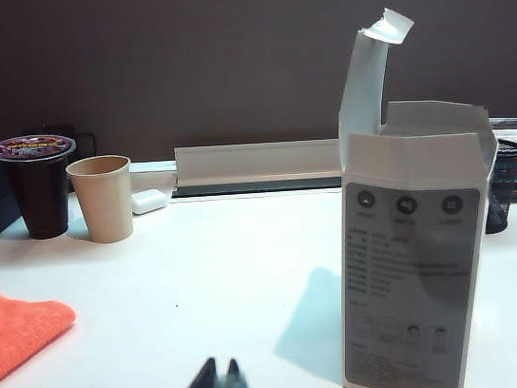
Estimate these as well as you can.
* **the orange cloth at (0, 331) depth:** 36.8 cm.
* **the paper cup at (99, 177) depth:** 49.7 cm.
